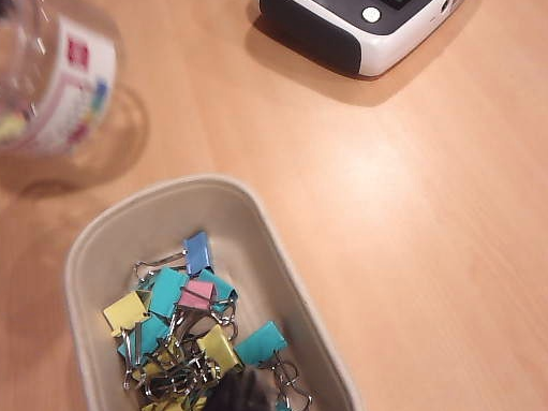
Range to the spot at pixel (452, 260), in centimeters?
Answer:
29.8 centimeters from the camera.
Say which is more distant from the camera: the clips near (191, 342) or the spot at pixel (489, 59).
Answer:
That would be the spot at pixel (489, 59).
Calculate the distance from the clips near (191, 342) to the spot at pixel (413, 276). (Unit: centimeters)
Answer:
The distance is about 13.6 centimeters.
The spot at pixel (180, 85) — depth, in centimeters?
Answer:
Somewhere near 40.4 centimeters.
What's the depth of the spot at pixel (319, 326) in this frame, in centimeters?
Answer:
Around 23.3 centimeters.
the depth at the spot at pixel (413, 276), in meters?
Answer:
Depth: 0.295 meters.
